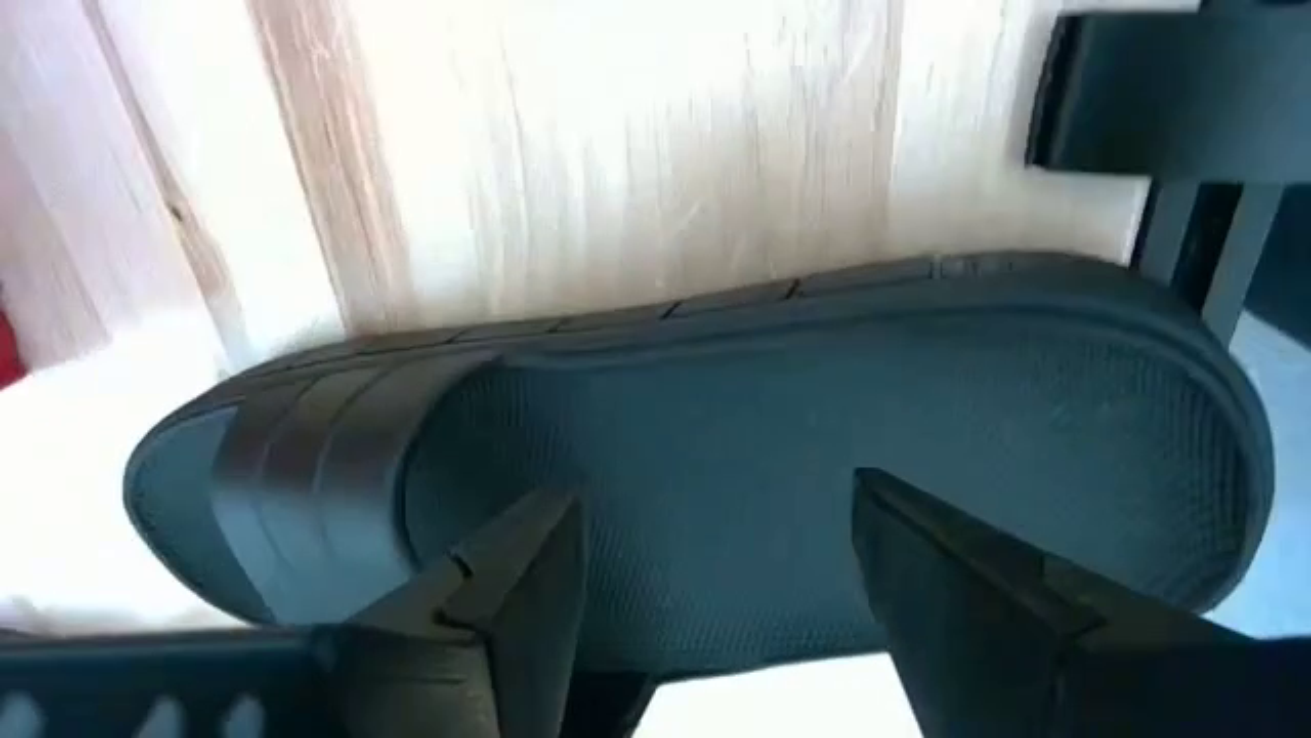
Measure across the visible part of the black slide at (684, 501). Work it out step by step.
Real size ~ 26.5 cm
Edges: (177, 574), (1264, 419)
Size in pixels = sqrt((1264 - 177)**2 + (574 - 419)**2) = 1098 px
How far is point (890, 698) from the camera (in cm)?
18.7
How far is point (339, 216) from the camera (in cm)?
17.0
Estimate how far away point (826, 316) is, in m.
0.12
